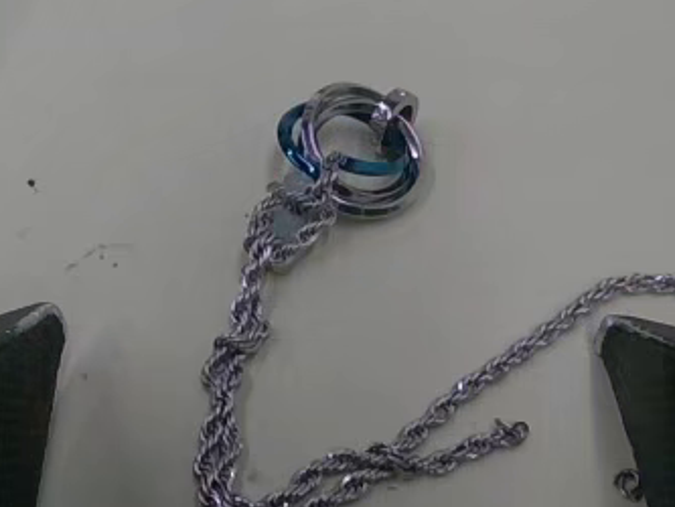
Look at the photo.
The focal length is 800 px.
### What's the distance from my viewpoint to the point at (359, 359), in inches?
~4.1 in.

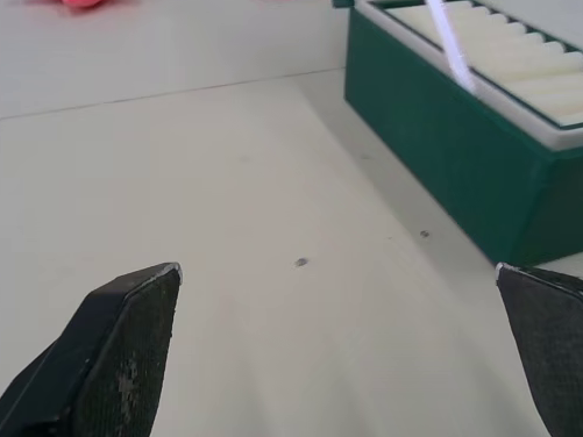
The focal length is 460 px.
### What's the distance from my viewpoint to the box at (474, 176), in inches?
~7.5 in.

